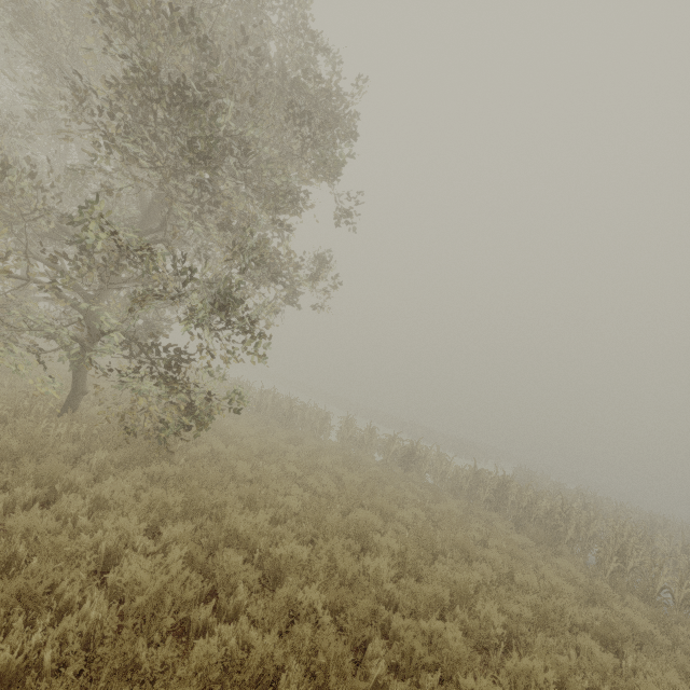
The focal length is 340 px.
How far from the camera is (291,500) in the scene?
294 inches

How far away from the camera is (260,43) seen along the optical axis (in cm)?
834

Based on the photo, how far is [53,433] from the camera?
7.08m

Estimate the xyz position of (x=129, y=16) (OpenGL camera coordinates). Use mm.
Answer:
(-2881, 4397, -4621)

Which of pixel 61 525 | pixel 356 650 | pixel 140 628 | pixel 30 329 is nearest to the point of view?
pixel 140 628

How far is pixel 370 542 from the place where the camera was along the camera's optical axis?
279 inches

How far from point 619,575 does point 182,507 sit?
11106 mm

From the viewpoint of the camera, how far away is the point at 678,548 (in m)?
13.4

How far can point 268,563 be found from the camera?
5273mm

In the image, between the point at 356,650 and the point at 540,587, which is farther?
the point at 540,587

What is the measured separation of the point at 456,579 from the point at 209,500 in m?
5.02

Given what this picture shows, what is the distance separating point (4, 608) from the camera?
3219mm

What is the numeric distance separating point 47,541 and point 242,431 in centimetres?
887

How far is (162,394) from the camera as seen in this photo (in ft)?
23.0

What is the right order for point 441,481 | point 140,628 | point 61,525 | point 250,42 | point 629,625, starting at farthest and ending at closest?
point 441,481
point 250,42
point 629,625
point 61,525
point 140,628

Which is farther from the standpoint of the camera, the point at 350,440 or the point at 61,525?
the point at 350,440

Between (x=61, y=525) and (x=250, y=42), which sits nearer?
(x=61, y=525)

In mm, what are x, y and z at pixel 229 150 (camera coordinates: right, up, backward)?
(-2184, 3666, -6500)

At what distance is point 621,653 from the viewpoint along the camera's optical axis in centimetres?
642

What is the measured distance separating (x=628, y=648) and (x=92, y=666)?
866 cm

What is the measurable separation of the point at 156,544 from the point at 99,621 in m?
1.47
